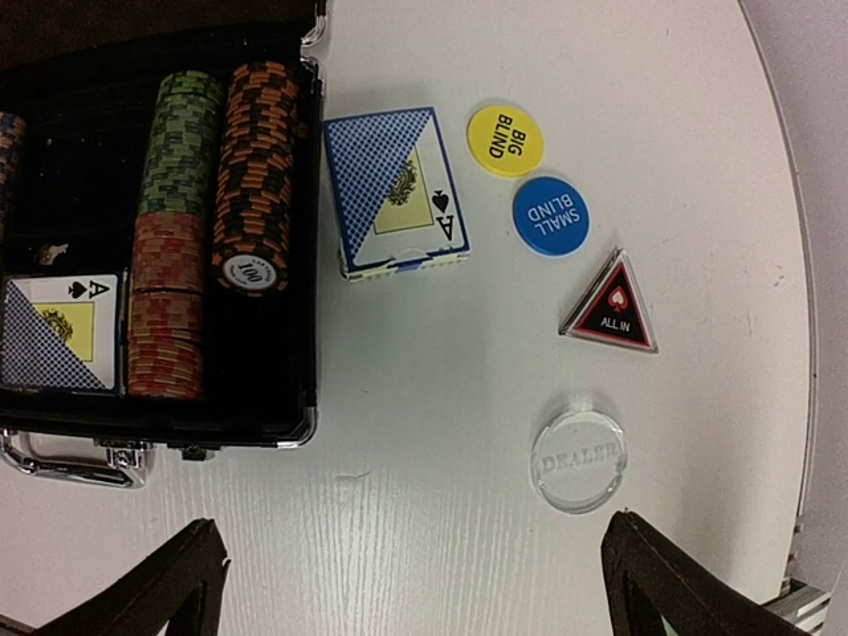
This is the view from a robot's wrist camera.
Need the left-right offset of the case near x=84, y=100 wrt the fingertips. Answer in centimeters.
20 cm left
In the direction the gripper is pointing, how far off is the blue disc near x=549, y=211? Answer in centimeters.
20 cm
From the tips of the fingers, how far forward along the approach axis is the yellow disc near x=505, y=139? Answer in centimeters.
23 cm
Q: fingertip offset to the blue-backed card deck near x=399, y=212 in gripper frame? Answer in centimeters.
1 cm left, 3 cm up, 17 cm forward
Is the yellow disc near x=505, y=139 right of the gripper or left of it?
right
From the wrist camera, does the blue disc near x=549, y=211 show up left or right of the gripper?
right
Need depth of the case from the camera. Answer in centimeters.
20 cm
